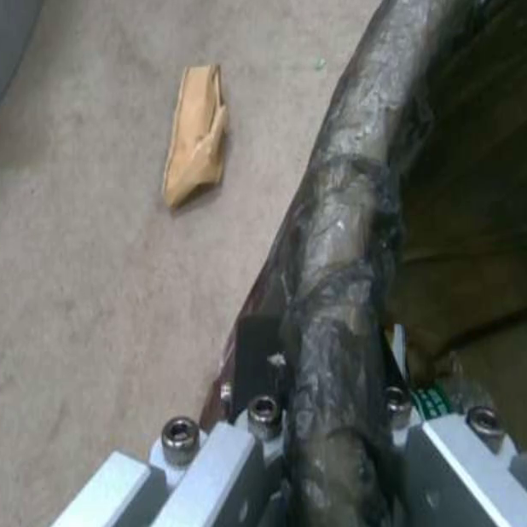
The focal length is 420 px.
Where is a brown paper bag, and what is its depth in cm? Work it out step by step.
Pixel: (199, 123)
Endpoints: (191, 191), (206, 65)
Size in the image = √((206 - 191)² + (191 - 65)²) = 127 px
Physical size ≈ 16.9 cm
Distance = focal length × physical size / size in the image = 420 × 16.9 / 127 = 55.9 cm
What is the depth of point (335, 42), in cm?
72.1
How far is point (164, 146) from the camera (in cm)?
62.9
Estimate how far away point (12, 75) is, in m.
0.69
